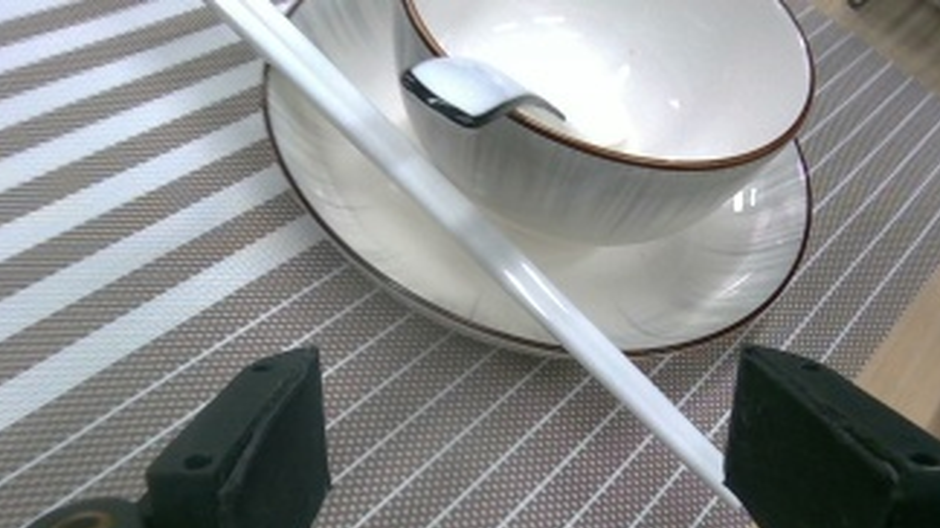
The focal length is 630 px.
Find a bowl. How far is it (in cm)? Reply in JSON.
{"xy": [674, 79], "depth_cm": 19.9}
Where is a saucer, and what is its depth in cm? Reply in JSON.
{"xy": [668, 291], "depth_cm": 20.4}
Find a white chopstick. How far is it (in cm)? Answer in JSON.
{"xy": [604, 358], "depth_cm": 15.3}
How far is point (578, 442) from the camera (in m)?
0.184
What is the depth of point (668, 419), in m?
0.148
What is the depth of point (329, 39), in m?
0.208
